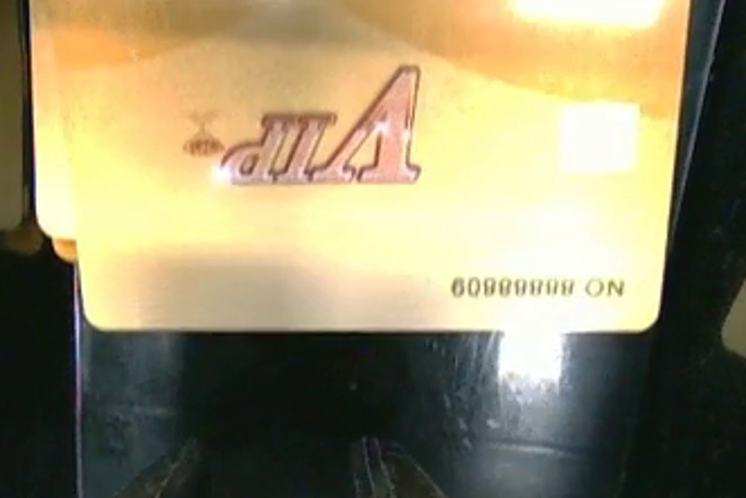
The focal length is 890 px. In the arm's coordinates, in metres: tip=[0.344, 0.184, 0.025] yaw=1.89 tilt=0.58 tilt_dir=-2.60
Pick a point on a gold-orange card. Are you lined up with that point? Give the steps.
Gold-orange card: at (357, 89)
Spot straight below the gripper: (285, 436)
Offset right in the image ≈ 0.012 m
Offset up in the image ≈ 0.059 m
Image right, in the arm's axes = (cos(yaw), sin(yaw)) = (cos(1.89), sin(1.89)) = (-0.314, 0.949)
Image up, in the arm's axes = (-sin(yaw), cos(yaw)) = (-0.949, -0.314)
Move = offset right × image right + offset up × image up = 0.012 × (-0.314, 0.949) + 0.059 × (-0.949, -0.314) = (-0.060, -0.007) m
New position = tip + move = (0.344, 0.184) + (-0.060, -0.007) = (0.284, 0.177) m
Distance to move = √((-0.060)² + (-0.007)²) = 0.060 m
Lined up (within 0.02 m)? 0.060 ≥ 0.02, so no
